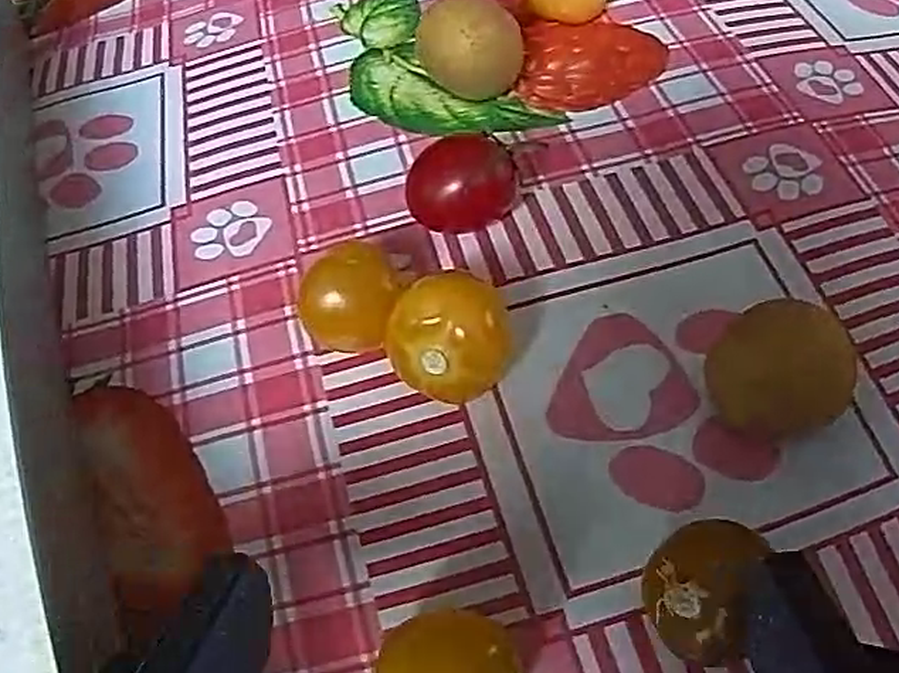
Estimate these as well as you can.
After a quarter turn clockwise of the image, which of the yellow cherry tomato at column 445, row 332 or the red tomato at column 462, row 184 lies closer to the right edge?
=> The red tomato
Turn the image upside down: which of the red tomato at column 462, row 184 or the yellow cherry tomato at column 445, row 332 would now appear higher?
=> The yellow cherry tomato
